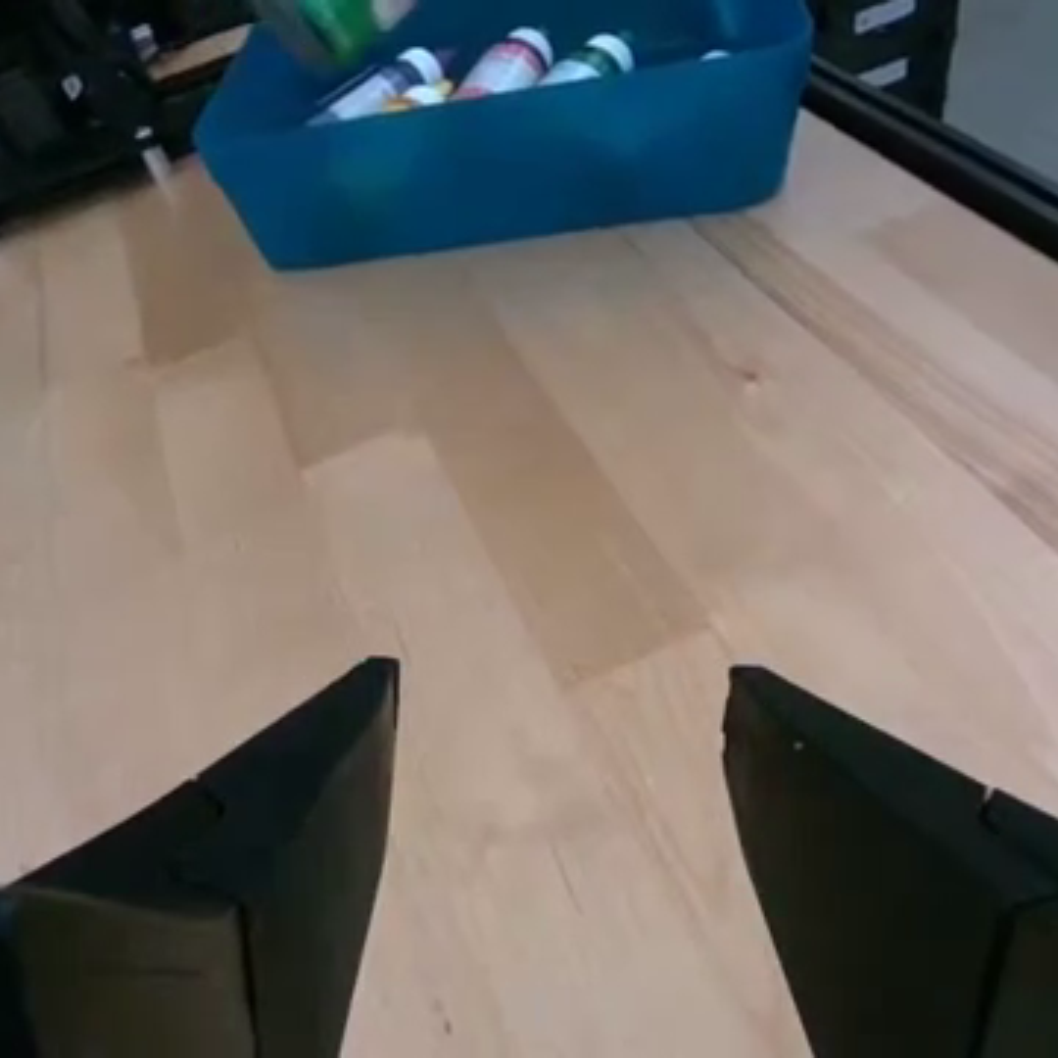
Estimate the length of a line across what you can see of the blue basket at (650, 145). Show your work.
Real size ≈ 24.5 cm
Edges: (202, 157), (802, 75)
Apparent size = √((802 - 202)² + (157 - 75)²) = 606 px
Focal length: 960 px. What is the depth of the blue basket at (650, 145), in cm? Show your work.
Distance from the camera = focal length · real size / apparent size = 960 · 24.5 / 606 = 38.8 cm
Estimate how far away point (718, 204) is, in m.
0.41
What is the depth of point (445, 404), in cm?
36.3
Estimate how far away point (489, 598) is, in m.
0.30
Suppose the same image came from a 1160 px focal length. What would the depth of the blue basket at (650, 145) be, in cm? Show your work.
Distance from the camera = focal length · real size / apparent size = 1160 · 24.5 / 606 = 46.9 cm
